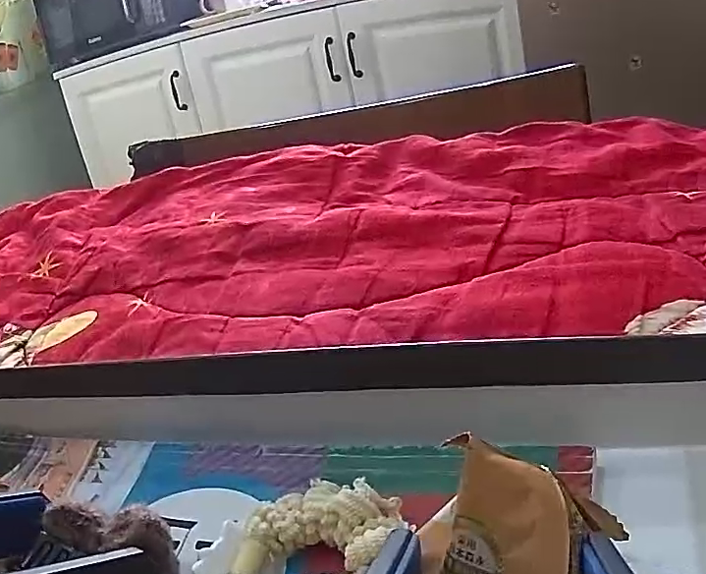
Range to the tan paper snack packet at pixel (510, 561), in inches? The depth is 5.3 in.
So which is further, point (210, 409) or point (35, 523)? Point (210, 409) is the more distant one.
Tell me the distance from the viewpoint to point (123, 456). Report lengths in inches. The camera is 10.3 in from point (123, 456).
camera distance: point (476, 257) less than point (235, 237)? Write 1 for yes and 0 for no. 1
